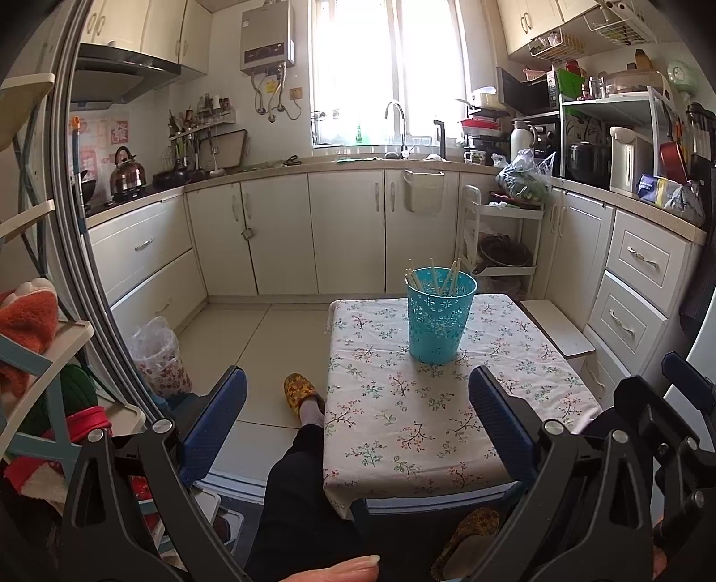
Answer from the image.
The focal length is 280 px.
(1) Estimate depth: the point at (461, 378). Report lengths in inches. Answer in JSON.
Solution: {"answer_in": 18.7}
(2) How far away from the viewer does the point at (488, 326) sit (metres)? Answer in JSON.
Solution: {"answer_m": 0.615}
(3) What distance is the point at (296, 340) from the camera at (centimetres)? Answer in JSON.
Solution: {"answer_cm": 129.4}
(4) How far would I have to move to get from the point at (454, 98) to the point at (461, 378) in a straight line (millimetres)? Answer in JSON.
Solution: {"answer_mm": 1759}
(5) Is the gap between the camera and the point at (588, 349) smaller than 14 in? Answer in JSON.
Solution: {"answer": false}
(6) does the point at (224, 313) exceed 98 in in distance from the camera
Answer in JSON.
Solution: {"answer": false}
